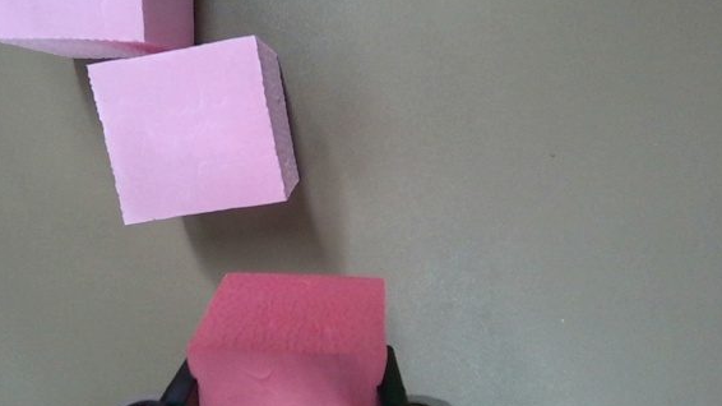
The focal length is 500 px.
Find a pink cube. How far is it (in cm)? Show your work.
Pixel: (288, 349)
Endpoints: (199, 387), (377, 392)
Size in the image = √((377 - 199)² + (392 - 387)²) = 178 px
Real size ≈ 4.8 cm
Distance from the camera = focal length × real size / size in the image = 500 × 4.8 / 178 = 13.5 cm
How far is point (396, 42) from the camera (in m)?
0.227
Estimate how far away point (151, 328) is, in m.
0.258
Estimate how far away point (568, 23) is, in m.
0.222
